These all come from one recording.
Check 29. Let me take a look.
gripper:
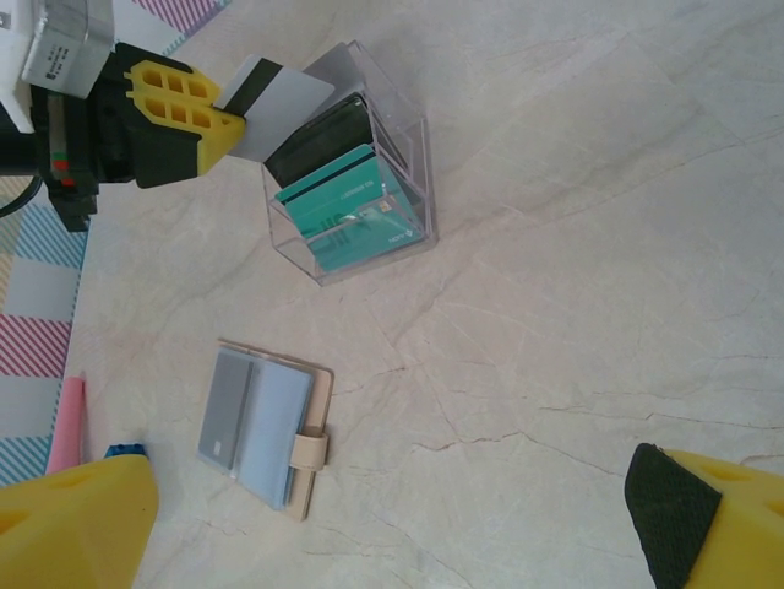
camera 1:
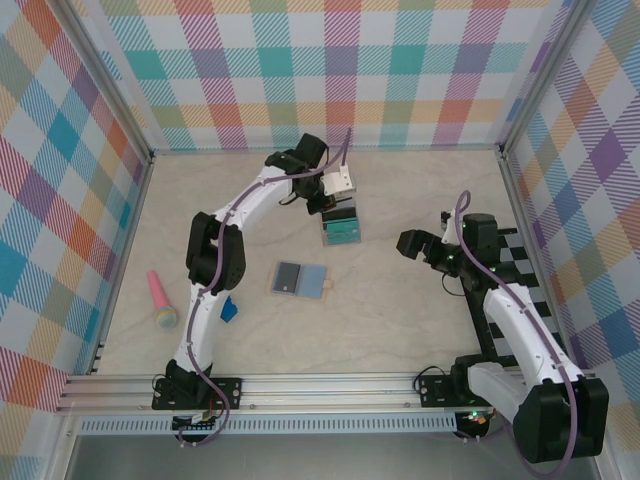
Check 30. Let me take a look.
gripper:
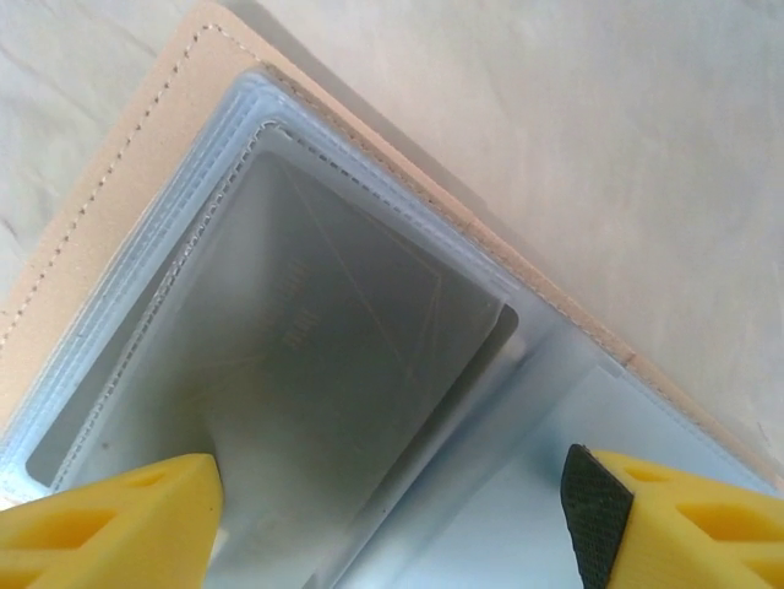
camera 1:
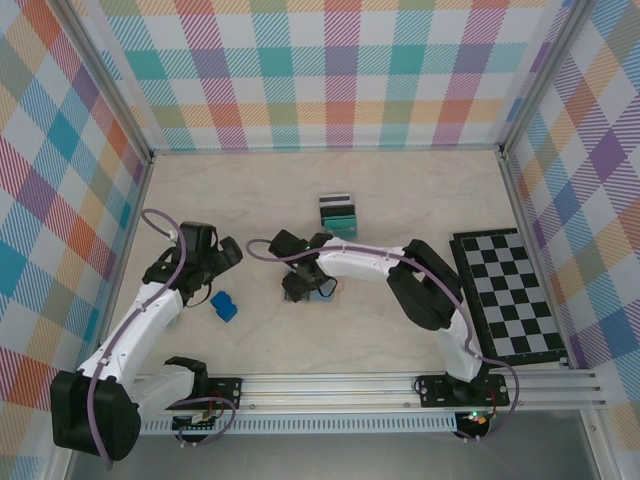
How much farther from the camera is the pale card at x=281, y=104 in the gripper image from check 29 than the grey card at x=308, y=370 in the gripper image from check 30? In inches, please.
7.4
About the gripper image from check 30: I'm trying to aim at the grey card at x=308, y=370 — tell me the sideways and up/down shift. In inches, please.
0.6 left, 0.8 up
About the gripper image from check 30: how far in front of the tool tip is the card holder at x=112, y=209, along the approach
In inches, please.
0.7
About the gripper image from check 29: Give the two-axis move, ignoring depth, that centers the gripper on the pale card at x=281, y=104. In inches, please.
2.5 left, 1.9 up
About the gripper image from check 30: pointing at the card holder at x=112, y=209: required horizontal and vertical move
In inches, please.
2.1 left, 1.9 up
